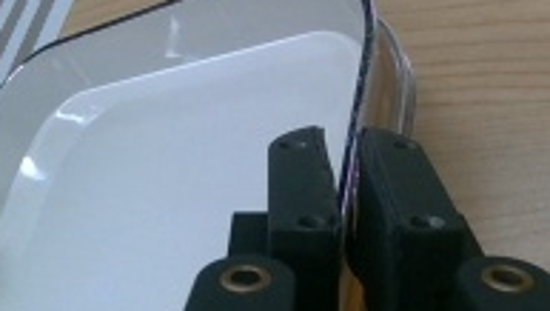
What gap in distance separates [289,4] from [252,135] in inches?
1.51

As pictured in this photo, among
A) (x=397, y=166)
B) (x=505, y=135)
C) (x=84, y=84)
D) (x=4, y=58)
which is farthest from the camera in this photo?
(x=4, y=58)

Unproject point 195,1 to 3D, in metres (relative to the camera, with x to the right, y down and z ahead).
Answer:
(-0.023, -0.046, 0.183)

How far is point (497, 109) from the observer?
0.472ft

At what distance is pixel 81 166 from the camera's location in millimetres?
208

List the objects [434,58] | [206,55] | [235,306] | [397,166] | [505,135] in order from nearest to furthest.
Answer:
[235,306] → [397,166] → [505,135] → [434,58] → [206,55]

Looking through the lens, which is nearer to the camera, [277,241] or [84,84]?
[277,241]

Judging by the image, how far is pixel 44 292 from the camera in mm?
188

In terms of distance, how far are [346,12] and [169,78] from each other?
0.069m

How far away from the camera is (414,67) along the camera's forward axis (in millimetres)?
162

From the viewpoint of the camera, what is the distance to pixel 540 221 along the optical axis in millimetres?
127

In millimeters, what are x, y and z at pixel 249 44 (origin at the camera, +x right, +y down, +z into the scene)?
(-8, -34, 189)

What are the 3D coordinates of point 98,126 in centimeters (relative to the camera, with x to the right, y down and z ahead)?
(-6.0, -1.0, 21.3)

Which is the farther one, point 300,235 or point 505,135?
point 505,135

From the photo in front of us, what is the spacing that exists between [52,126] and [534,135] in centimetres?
16.2

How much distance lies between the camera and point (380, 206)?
80 mm

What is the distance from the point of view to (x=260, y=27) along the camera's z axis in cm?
18.3

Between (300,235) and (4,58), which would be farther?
(4,58)

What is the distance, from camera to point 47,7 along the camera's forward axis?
0.285m

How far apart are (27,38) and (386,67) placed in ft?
0.694

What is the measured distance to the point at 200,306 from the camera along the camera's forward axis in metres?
0.065

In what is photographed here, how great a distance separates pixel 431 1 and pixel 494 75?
33mm
